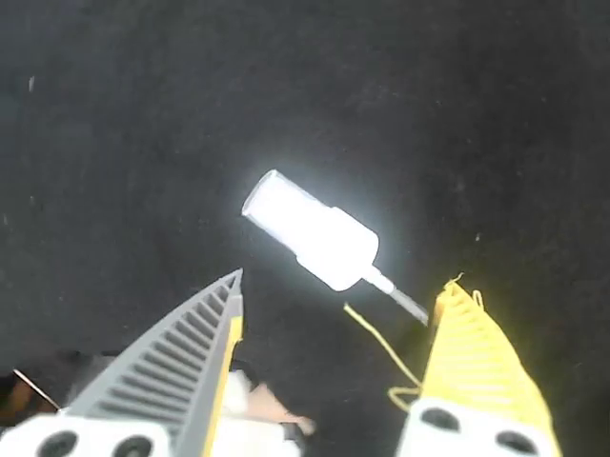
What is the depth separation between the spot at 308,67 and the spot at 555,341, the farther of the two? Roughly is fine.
5 cm
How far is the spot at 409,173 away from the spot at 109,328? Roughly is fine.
13 cm
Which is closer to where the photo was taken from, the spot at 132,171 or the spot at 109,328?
the spot at 132,171
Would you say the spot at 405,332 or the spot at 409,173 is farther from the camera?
the spot at 405,332
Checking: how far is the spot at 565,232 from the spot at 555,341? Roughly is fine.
5 cm
